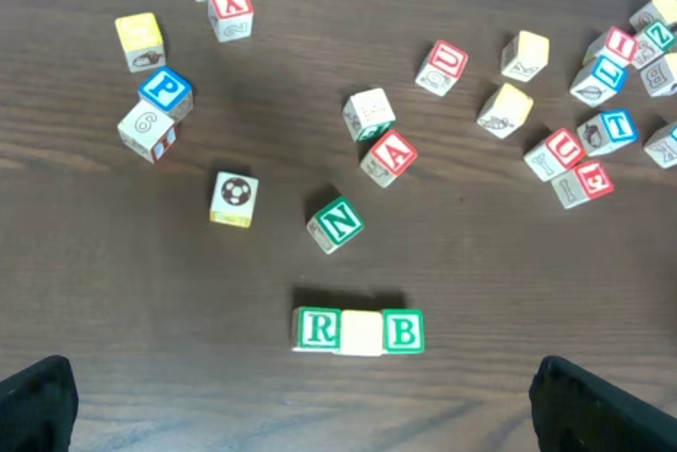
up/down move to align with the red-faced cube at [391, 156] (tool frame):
4.8 cm down
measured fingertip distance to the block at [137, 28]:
34.4 cm
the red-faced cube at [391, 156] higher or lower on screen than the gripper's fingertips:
higher
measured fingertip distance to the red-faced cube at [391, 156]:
29.6 cm
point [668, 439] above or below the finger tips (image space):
below
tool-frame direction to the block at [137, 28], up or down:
up
